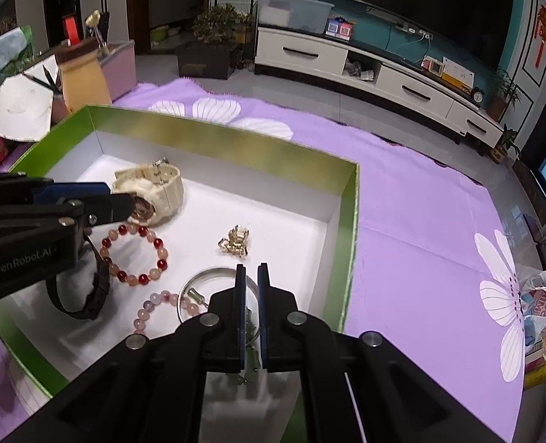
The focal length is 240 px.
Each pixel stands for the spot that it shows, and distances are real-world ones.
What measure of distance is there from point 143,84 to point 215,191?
328mm

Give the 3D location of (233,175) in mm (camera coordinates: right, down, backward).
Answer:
(-34, -40, -205)

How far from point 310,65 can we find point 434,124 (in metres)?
1.009

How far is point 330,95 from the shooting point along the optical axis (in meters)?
1.463

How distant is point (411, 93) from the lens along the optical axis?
1294 mm

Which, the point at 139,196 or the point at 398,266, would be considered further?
the point at 398,266

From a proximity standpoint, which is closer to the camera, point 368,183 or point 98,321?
point 98,321

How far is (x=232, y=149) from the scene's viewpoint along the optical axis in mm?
185

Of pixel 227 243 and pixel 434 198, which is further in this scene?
pixel 434 198

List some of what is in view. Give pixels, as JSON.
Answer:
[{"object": "red-and-pink bead bracelet", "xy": [134, 253]}, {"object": "green-pendant necklace", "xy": [251, 364]}]

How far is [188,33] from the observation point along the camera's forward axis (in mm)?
2476

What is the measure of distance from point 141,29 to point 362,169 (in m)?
2.743

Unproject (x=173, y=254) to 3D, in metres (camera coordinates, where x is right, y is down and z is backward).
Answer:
(-0.078, 0.027, -0.180)

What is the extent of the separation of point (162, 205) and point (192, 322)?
127mm

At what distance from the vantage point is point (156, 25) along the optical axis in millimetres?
1932

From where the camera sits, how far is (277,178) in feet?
0.639

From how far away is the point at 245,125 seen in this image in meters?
0.305

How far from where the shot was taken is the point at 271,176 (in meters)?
0.195
